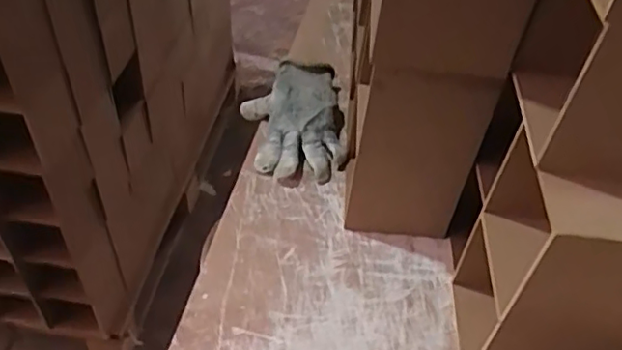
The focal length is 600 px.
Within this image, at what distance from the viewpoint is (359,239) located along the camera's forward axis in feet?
2.061

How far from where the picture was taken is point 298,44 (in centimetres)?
91.9

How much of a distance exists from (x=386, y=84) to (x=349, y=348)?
0.238 metres

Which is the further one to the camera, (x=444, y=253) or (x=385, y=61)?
(x=444, y=253)

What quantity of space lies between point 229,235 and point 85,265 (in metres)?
0.508

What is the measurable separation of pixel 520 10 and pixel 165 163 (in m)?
0.963

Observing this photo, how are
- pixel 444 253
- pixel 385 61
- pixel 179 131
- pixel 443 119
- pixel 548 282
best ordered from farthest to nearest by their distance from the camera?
pixel 179 131, pixel 444 253, pixel 443 119, pixel 385 61, pixel 548 282

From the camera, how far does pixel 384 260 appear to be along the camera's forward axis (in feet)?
2.010

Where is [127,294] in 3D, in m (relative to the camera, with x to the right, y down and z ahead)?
(-0.357, 0.232, 1.160)

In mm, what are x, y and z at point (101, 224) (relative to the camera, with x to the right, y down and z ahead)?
(-376, 89, 1074)

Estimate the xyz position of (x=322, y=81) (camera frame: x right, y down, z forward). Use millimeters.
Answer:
(14, -118, 757)

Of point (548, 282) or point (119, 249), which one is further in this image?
point (119, 249)

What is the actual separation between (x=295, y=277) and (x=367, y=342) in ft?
0.314

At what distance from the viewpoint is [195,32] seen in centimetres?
138.4

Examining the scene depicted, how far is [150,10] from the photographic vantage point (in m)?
1.187

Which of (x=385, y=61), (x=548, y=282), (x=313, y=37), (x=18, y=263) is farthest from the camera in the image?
(x=18, y=263)

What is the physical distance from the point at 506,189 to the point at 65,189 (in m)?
0.707

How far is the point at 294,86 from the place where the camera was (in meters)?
0.755

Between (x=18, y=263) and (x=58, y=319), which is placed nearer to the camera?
(x=18, y=263)

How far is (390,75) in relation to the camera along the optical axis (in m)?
0.473

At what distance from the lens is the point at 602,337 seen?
448mm

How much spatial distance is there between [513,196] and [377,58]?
0.529 feet

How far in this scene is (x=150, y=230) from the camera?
1.221 meters
